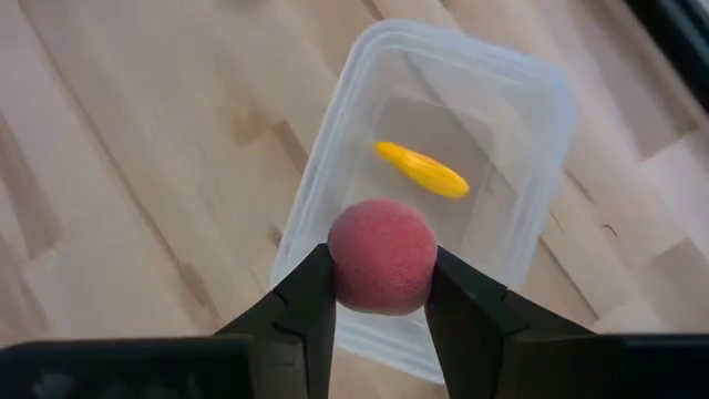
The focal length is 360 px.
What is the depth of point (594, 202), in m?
0.23
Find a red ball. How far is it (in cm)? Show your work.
Pixel: (382, 245)
Opposite edges: (382, 200), (382, 313)
Apparent span = 313 - 200 = 113 px
Real span ~ 2.9 cm
Depth = focal length * real span / apparent span = 360 * 2.9 / 113 = 9.2 cm
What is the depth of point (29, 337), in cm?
25.3
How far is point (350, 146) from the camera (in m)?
0.24
